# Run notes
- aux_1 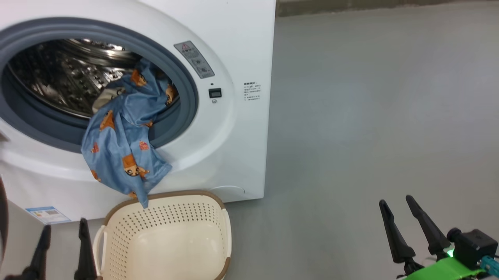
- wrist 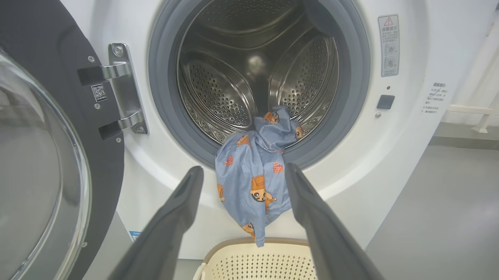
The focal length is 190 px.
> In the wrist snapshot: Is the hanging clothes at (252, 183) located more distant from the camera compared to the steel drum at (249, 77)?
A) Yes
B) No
B)
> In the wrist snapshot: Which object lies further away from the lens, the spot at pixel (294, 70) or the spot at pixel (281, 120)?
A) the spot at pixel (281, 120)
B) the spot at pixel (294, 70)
B)
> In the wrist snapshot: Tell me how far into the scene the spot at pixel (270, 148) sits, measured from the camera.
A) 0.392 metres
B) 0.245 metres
A)
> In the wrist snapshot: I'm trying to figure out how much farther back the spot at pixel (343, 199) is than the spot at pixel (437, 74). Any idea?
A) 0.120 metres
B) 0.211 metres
A)
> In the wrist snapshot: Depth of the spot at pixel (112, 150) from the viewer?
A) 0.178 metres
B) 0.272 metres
B)
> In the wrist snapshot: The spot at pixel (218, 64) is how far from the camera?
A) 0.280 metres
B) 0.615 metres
B)
